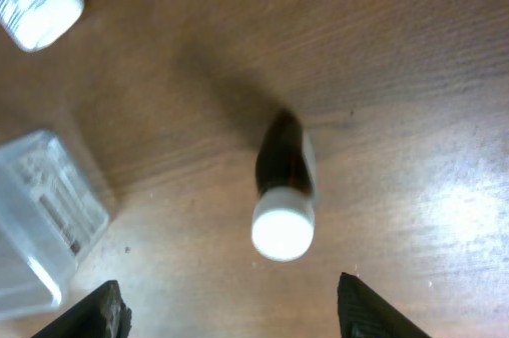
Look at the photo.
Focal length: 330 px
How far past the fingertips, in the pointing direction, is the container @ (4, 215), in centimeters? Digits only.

11.6

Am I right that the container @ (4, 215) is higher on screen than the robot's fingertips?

yes

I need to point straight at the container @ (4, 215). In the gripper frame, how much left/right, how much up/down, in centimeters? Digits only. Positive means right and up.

(-14.5, -4.3)

